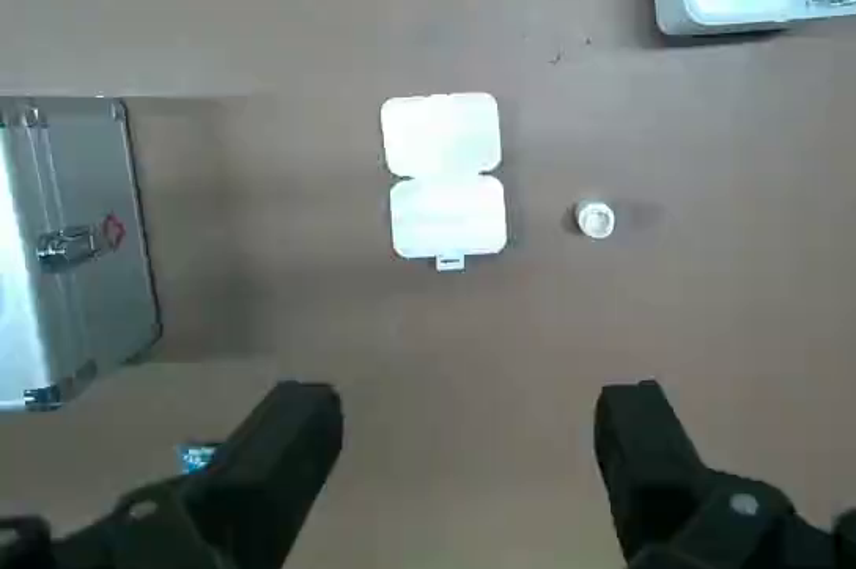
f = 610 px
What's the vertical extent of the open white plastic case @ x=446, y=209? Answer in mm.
It stands 24 mm high.
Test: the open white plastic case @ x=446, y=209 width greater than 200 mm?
No
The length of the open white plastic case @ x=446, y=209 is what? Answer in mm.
I make the open white plastic case @ x=446, y=209 about 165 mm.
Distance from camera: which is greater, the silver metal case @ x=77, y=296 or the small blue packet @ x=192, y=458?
The small blue packet is further.
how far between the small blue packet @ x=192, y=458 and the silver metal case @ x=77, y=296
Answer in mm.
About 223 mm.
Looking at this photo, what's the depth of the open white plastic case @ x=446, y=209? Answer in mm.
That's 592 mm.
